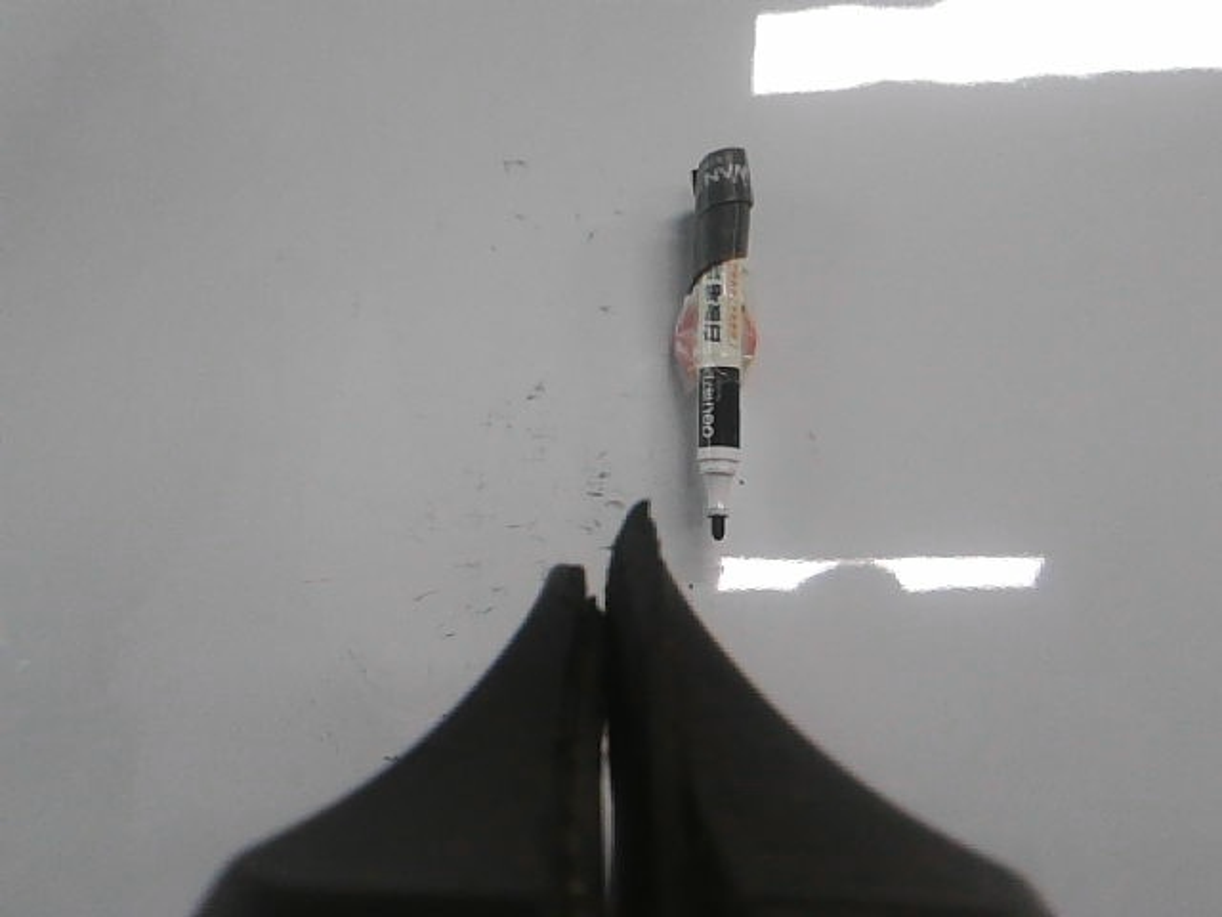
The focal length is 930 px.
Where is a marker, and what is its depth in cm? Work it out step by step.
Pixel: (722, 176)
Edges: (719, 150), (724, 534)
Size in the image = √((724 − 719)² + (534 − 150)²) = 384 px
Actual size ≈ 13.4 cm
Depth = focal length × actual size ÷ size in the image = 930 × 13.4 ÷ 384 = 32.5 cm
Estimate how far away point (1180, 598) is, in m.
0.321
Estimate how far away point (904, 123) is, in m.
0.361
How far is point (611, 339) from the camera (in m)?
0.347
